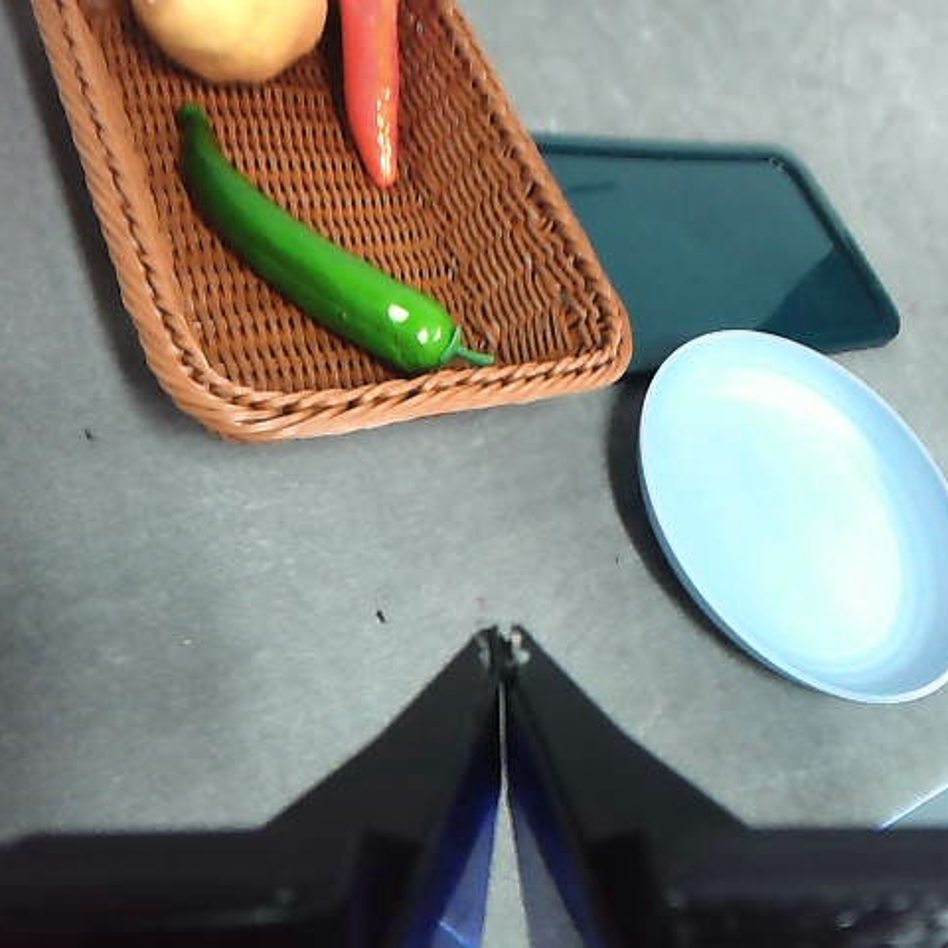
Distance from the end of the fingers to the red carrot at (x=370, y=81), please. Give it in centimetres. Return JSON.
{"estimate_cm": 35.0}
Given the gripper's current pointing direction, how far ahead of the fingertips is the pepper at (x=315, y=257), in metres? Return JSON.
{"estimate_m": 0.243}
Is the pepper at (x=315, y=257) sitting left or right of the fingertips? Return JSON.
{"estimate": "left"}
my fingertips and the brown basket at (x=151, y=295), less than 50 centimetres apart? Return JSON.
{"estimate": true}
